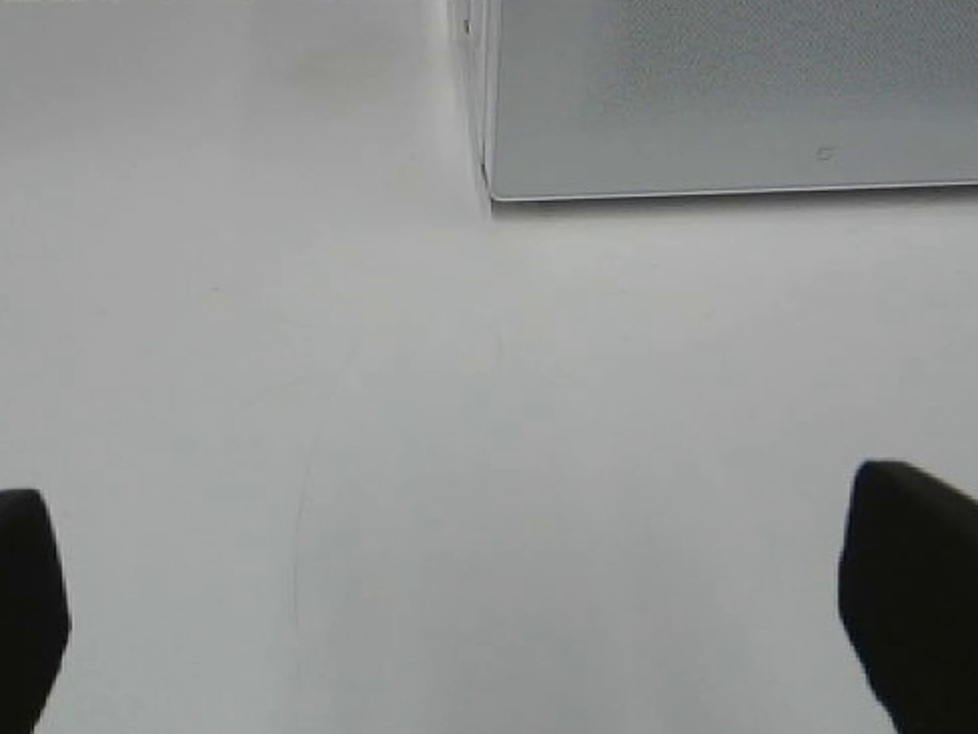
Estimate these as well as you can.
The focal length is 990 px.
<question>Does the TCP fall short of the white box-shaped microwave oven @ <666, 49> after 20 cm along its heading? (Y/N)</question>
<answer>Y.</answer>
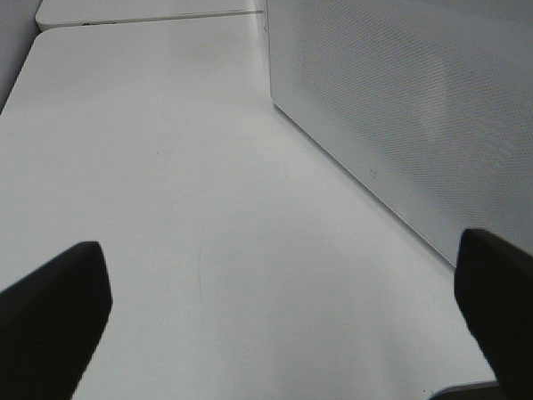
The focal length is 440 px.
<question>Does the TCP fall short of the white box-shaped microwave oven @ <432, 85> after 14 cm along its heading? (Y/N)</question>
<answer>Y.</answer>
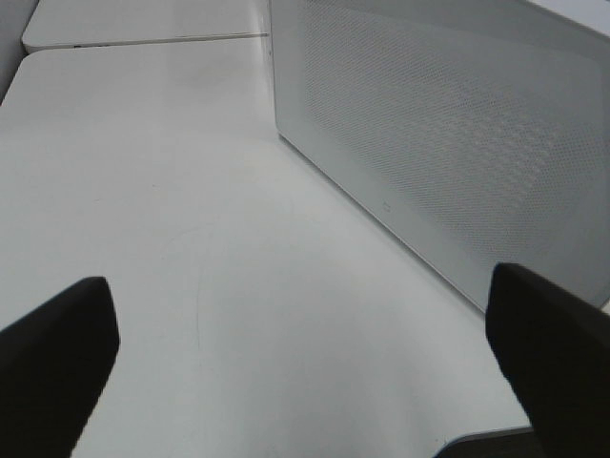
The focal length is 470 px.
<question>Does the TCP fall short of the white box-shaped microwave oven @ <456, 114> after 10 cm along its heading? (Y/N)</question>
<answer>Y.</answer>
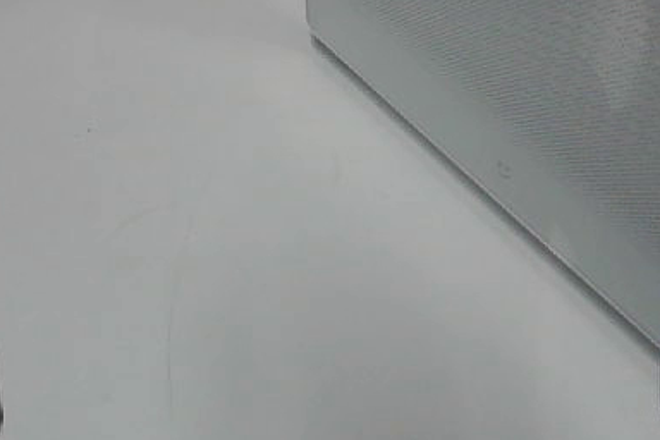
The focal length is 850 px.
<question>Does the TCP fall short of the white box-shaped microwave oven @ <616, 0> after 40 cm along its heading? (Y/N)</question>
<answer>N.</answer>
